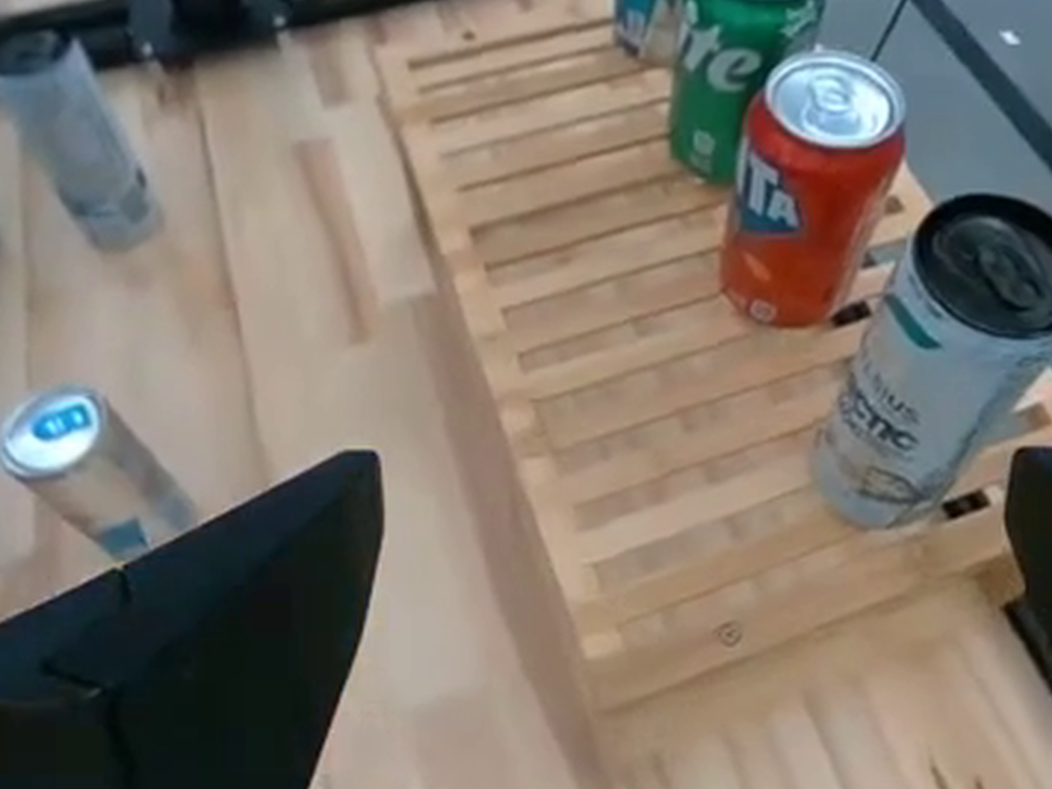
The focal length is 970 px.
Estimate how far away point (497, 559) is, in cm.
57.2
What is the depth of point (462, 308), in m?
0.469
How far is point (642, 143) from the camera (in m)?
0.533
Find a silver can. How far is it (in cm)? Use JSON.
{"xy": [75, 456], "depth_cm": 45.6}
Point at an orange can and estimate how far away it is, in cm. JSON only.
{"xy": [822, 125], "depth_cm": 37.3}
